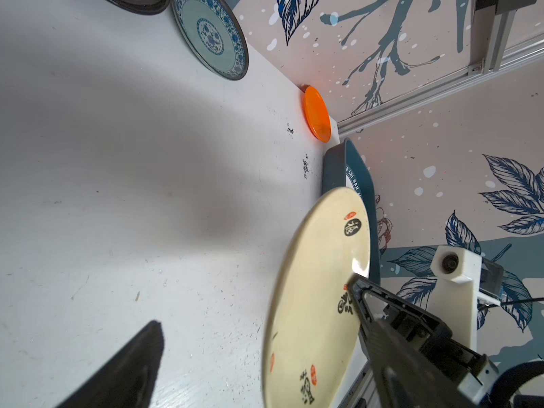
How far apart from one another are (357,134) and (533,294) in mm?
601

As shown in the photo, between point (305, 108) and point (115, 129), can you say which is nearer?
point (115, 129)

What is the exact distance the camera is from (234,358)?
0.301 m

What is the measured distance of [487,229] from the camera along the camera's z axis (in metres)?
0.608

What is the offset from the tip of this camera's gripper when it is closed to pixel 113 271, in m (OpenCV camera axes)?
(-0.145, 0.010, 0.115)

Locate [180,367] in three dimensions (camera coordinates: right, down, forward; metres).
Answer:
(-0.098, 0.163, 0.245)

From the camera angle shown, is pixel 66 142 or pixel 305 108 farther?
pixel 305 108

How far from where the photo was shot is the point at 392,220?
75.1 centimetres

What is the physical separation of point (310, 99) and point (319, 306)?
22.60 inches

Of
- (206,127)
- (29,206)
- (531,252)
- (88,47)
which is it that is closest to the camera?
(29,206)

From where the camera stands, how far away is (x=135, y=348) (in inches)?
2.97

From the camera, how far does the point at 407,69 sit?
636mm

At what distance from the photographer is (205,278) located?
28.8cm

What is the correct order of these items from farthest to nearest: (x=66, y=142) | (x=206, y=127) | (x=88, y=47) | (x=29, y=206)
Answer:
(x=206, y=127) > (x=88, y=47) > (x=66, y=142) > (x=29, y=206)

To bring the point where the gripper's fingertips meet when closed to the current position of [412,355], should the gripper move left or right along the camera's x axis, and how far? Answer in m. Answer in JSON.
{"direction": "right", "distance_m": 0.049}

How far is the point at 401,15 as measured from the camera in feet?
1.580

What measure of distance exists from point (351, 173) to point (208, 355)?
24.23 inches

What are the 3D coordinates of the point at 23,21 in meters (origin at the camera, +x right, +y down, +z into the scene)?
(-0.212, -0.145, 0.185)

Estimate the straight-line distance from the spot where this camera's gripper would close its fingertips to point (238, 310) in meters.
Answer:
0.247

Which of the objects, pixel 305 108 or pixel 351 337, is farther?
pixel 305 108

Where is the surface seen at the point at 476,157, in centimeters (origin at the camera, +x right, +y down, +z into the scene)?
(55.0, -11.6, 63.2)

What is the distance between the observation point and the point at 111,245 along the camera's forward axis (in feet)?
0.696

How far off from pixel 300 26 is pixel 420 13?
0.253 metres

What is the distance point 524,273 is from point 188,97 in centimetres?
81.0

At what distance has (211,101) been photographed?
34.9 centimetres

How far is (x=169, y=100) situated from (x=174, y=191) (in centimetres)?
11.2

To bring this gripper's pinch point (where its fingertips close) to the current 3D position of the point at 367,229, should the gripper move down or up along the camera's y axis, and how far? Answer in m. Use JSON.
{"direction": "up", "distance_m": 0.026}
